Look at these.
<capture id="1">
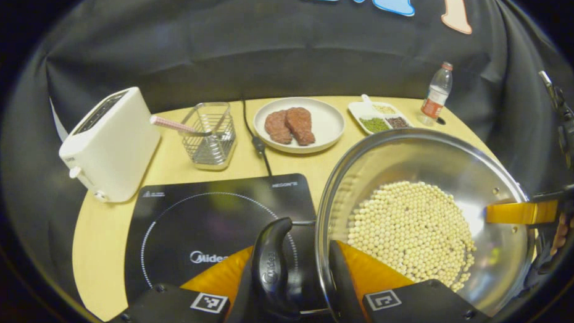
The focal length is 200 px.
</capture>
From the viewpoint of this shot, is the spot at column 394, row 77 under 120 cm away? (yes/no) Yes.
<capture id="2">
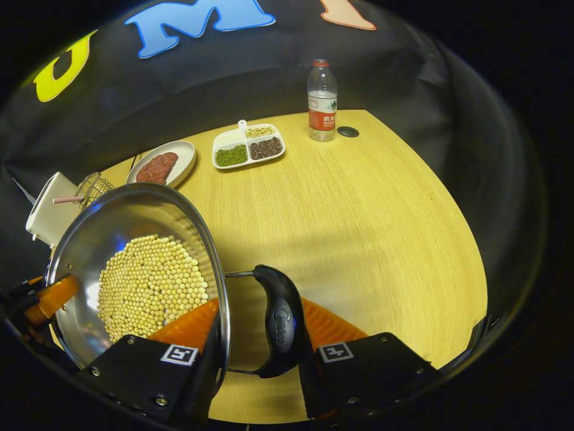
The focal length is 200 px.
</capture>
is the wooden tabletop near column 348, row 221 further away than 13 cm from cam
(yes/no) Yes.
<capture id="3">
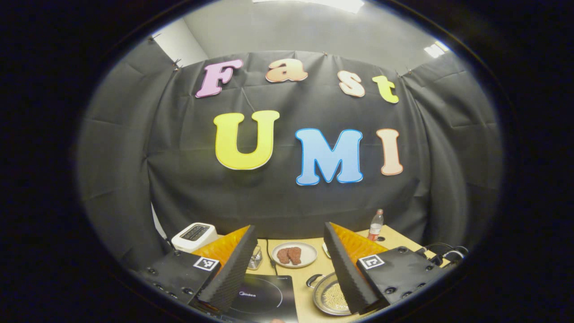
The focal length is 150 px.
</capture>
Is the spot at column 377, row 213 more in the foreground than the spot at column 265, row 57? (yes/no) Yes.
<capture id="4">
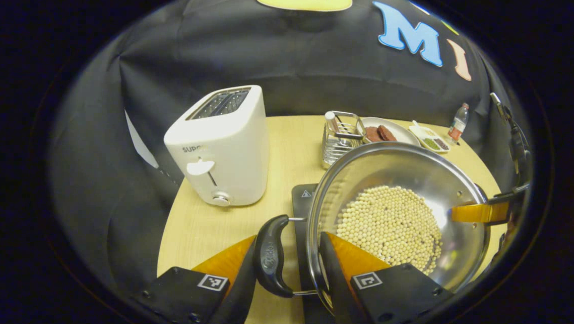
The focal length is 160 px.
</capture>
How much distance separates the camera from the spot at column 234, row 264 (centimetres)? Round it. 9
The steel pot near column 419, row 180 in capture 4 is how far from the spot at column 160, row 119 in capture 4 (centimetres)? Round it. 77
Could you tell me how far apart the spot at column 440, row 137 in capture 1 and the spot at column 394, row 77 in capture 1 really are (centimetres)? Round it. 40
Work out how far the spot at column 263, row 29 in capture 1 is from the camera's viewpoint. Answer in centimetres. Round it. 35
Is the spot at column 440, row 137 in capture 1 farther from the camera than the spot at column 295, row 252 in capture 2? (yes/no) No.
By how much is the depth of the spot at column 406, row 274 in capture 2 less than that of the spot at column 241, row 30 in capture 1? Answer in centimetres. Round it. 12
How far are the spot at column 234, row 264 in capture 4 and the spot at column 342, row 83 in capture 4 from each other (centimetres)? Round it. 55
